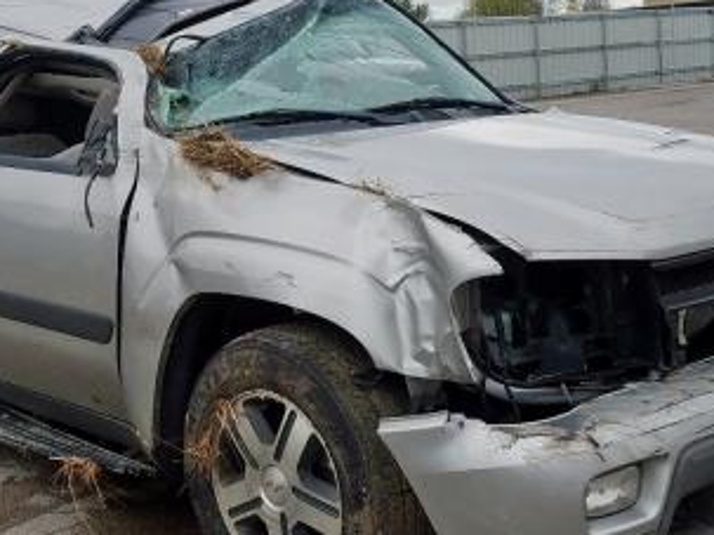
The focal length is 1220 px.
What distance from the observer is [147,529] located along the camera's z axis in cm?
382

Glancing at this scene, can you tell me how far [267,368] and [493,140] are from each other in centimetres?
101

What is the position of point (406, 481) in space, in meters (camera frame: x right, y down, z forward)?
(0.11, 0.49, 2.79)

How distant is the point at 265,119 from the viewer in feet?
11.7

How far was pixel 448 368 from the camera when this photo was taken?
2695mm

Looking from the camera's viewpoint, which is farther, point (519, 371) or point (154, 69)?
point (154, 69)

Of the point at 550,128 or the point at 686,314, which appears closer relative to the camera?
the point at 686,314

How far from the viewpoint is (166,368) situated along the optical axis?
3.31 metres

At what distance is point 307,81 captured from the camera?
12.5ft

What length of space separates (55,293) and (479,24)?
3075 centimetres

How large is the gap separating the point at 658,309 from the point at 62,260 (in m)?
1.69

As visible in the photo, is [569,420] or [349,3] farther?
[349,3]

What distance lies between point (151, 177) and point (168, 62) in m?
0.50

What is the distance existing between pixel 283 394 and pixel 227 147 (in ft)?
2.22

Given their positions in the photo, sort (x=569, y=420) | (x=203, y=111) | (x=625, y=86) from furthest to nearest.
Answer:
(x=625, y=86), (x=203, y=111), (x=569, y=420)

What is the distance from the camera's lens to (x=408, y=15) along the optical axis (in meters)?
4.69

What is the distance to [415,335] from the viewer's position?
8.87 ft

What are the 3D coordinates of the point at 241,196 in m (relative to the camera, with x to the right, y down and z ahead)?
(-0.30, -0.18, 3.11)

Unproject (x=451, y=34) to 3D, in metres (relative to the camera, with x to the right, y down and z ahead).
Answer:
(2.44, -6.10, 32.34)

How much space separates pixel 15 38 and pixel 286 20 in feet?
3.00

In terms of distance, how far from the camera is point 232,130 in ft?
11.4

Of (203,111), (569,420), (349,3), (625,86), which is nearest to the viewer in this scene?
(569,420)

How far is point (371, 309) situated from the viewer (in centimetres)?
276
